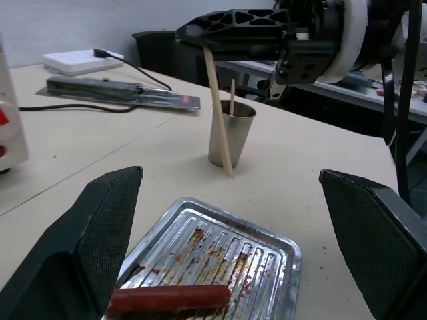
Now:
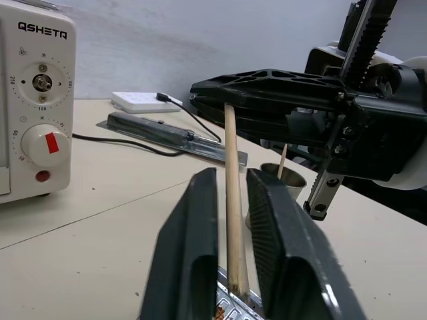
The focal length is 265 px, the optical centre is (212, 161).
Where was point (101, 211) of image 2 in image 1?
[70, 175]
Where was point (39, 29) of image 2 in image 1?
out of view
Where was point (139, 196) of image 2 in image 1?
[103, 154]
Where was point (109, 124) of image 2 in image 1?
[50, 90]
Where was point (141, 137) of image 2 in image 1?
[89, 98]
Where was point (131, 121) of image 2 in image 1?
[73, 84]
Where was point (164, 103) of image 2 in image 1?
[104, 59]
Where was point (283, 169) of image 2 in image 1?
[234, 103]
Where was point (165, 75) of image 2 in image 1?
[97, 27]
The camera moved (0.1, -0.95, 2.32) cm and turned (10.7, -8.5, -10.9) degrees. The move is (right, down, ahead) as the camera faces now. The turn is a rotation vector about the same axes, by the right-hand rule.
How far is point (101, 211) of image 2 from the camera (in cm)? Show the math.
In image 1: (70, 175)
Lens distortion: small
With the camera's turn undone = (70, 175) rotated by (-10.7, 8.5, 10.9) degrees = (110, 200)
Parallax in y = 200 - 211 = -11 px
Pixels from centre = 200 - 161 = 39 px
Depth = (focal length * move down - pixels from centre * move ahead) / parallax = (265 * (-0.95) - 39 * 2.32) / (-11) = (-251.75 - 90.48) / (-11) = -342.23 / (-11) = 31.1 cm
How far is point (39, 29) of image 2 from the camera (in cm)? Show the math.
In image 1: out of view, so can't triangulate
Depth by eye: about 20.5 cm
